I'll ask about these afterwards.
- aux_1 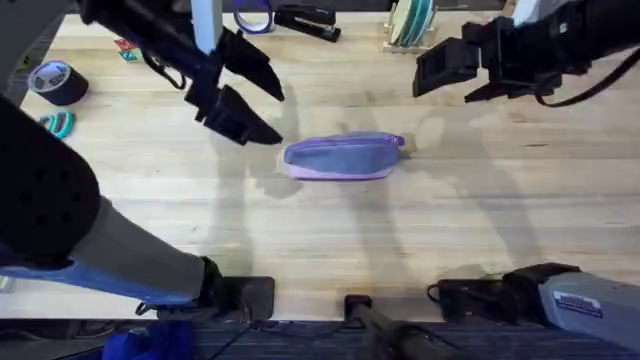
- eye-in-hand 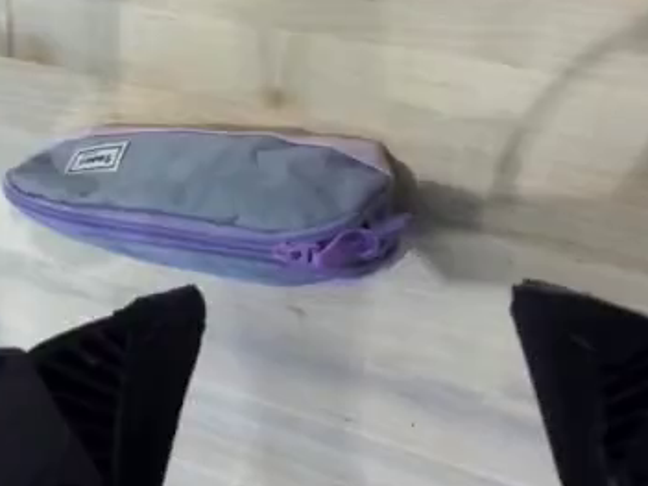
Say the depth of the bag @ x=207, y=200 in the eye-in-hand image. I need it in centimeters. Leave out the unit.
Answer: 32.6
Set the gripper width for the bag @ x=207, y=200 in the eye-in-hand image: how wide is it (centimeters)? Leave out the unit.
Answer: 7.6
